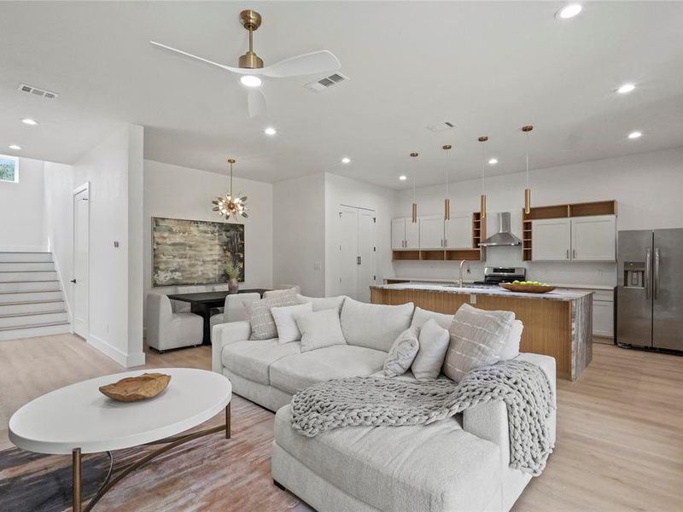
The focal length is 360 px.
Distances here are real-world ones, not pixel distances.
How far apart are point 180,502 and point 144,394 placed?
0.60 meters

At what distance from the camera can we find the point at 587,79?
10.2 ft

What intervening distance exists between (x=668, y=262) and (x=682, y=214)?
96 cm

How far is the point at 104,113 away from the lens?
3.93 metres

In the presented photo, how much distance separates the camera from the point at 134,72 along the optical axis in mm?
3052

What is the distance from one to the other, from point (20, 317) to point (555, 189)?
944cm

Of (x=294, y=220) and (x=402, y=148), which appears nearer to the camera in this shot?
(x=402, y=148)

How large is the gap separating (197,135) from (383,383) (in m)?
3.93

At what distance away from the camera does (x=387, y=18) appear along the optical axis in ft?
7.61

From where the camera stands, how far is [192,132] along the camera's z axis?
4519 millimetres

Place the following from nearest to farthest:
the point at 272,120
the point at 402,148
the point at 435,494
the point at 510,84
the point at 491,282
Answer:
the point at 435,494 < the point at 510,84 < the point at 272,120 < the point at 402,148 < the point at 491,282

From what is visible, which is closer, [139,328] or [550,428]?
[550,428]

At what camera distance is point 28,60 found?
287 centimetres

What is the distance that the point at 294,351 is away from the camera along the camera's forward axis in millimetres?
3168

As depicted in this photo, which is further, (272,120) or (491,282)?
(491,282)

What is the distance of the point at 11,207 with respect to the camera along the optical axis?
8.41 m

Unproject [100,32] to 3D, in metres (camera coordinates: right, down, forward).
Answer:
(-1.69, -1.56, 2.51)

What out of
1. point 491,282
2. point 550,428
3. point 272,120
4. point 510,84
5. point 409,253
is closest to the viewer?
point 550,428

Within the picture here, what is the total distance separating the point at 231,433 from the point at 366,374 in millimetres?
1086

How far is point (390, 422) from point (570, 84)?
331 centimetres

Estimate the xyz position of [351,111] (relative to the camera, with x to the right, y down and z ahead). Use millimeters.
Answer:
(105, -1545, 3822)

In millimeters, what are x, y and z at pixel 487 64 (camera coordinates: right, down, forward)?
(1173, -1544, 2876)

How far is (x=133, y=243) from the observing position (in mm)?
4214
